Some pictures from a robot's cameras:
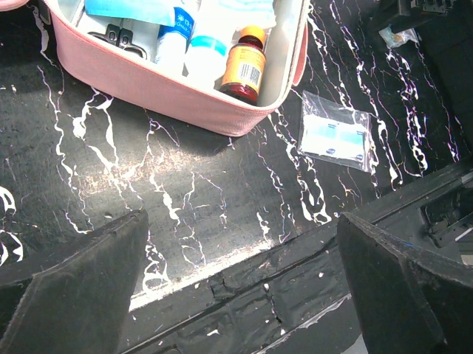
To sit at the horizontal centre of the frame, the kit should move right.
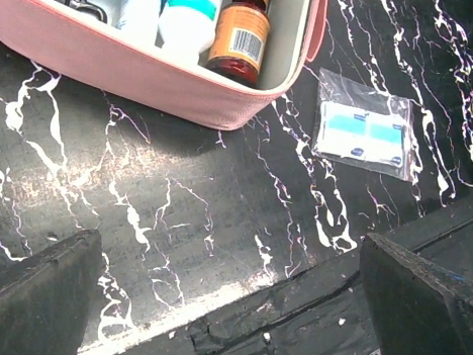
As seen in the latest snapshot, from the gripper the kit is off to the left.
